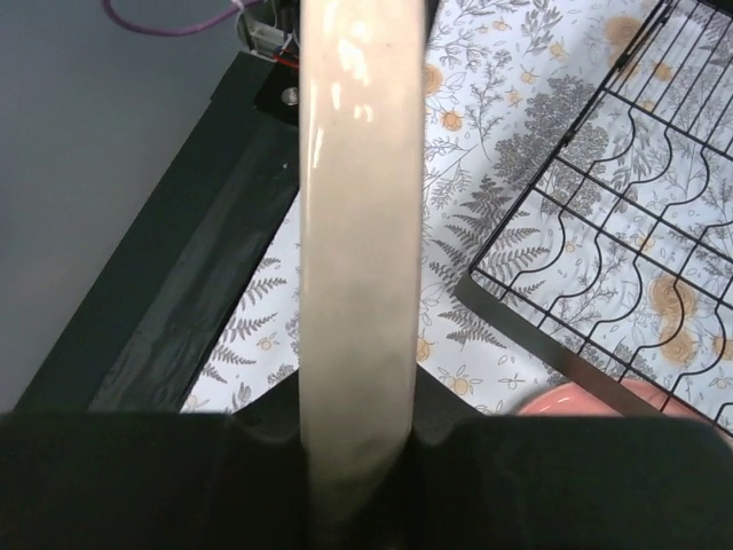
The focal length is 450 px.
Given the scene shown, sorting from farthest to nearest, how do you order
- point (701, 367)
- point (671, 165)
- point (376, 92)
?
1. point (671, 165)
2. point (701, 367)
3. point (376, 92)

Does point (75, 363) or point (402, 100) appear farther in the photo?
point (75, 363)

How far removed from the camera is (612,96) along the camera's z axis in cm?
43.6

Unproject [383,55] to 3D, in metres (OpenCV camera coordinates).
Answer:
(0.002, -0.032, 0.064)

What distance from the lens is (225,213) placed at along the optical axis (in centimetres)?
40.6

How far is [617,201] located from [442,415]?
37.9cm

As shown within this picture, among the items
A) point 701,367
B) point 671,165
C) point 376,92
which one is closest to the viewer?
point 376,92

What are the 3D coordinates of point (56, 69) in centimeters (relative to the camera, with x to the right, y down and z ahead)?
(-31.7, -21.5, 45.5)

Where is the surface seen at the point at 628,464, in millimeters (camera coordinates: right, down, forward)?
(19, 13, 32)

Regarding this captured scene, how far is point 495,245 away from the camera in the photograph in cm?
39.4

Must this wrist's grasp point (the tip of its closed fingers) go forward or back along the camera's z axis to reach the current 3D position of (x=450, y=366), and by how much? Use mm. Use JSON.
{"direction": "forward", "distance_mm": 217}

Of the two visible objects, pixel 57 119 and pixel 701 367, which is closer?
pixel 701 367

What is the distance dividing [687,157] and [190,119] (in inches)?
18.66

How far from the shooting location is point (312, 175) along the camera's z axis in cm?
6.4

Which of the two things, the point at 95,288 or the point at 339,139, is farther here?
the point at 95,288

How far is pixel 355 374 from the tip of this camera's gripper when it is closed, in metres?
0.083

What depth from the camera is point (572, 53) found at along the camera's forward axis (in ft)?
1.485

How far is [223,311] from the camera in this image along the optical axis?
0.381 meters

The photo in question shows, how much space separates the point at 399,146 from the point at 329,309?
0.085ft

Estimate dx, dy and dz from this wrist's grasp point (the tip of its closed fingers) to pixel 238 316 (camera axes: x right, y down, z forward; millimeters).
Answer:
(-107, 12, 230)

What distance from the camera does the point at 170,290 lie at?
0.387 m

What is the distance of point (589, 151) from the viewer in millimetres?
420

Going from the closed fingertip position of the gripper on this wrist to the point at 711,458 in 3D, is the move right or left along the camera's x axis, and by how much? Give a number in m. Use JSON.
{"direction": "right", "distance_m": 0.026}

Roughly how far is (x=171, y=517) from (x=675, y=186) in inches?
19.35

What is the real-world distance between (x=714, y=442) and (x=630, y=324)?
0.392 meters

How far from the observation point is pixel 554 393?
1.136ft

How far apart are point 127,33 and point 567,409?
55.5 cm
